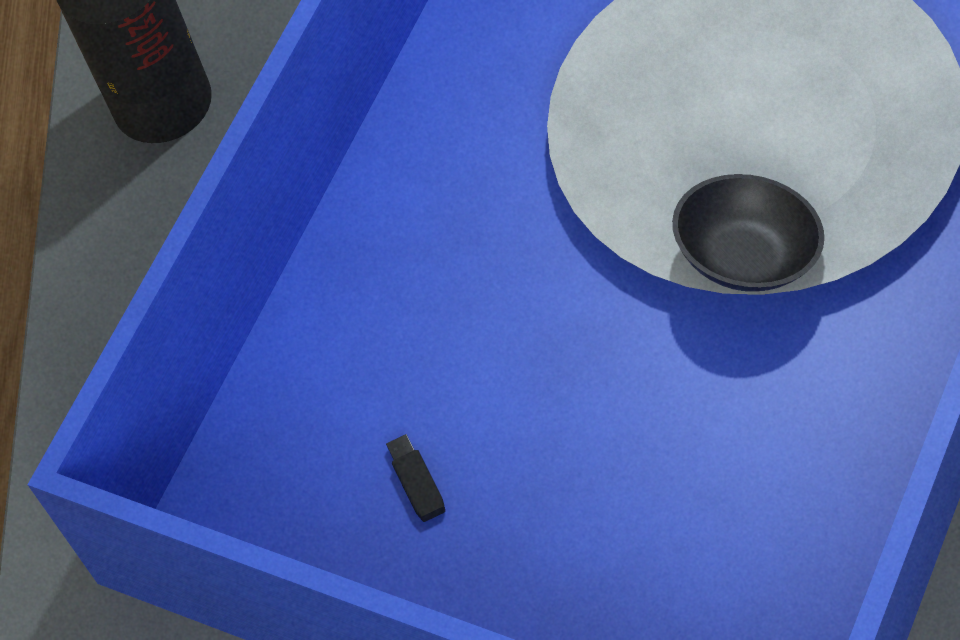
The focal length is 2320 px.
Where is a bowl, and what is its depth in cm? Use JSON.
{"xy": [748, 232], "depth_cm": 124.0}
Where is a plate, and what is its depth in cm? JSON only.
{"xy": [761, 112], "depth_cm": 129.1}
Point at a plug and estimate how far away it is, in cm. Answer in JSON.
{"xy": [416, 479], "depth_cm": 120.2}
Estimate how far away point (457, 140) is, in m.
1.315
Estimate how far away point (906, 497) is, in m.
1.042
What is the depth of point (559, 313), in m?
1.250
